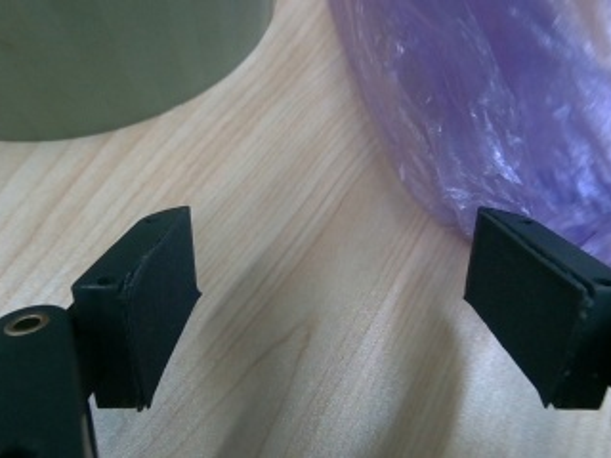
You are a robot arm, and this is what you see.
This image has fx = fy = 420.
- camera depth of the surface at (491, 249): 3.5 in
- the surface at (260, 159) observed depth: 5.4 in
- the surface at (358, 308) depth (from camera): 4.5 in
